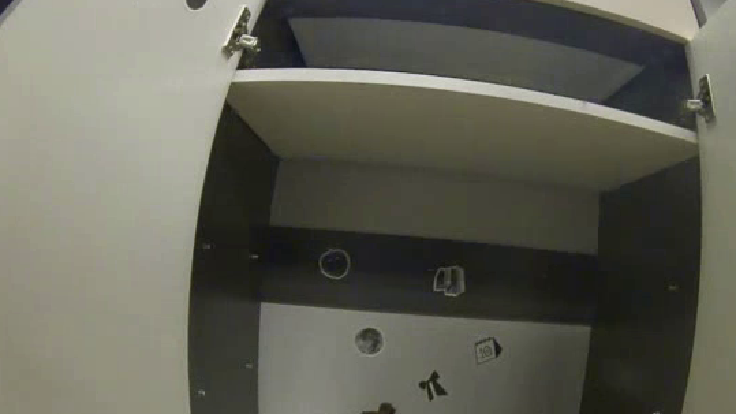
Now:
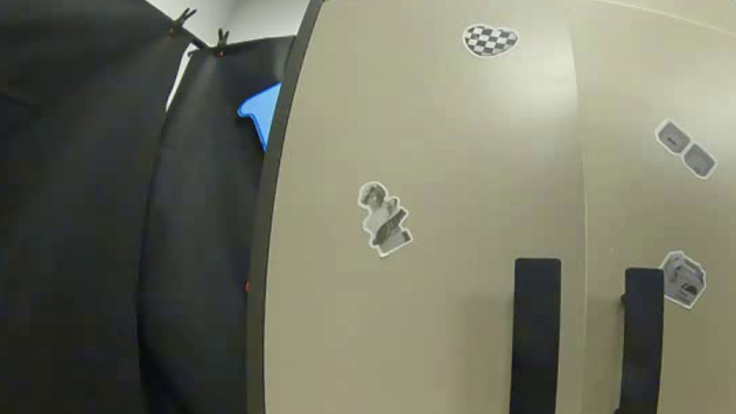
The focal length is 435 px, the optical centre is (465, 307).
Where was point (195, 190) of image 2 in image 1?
hidden
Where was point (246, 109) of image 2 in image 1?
hidden
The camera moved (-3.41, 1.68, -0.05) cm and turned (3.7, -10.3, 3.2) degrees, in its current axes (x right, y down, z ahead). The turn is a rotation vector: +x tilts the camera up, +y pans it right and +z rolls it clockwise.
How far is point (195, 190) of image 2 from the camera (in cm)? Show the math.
Match in image 1: hidden, so can't triangulate
Estimated depth ≈ 84.1 cm
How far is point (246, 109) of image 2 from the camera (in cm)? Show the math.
Match in image 1: hidden, so can't triangulate
Estimated depth ≈ 92.1 cm
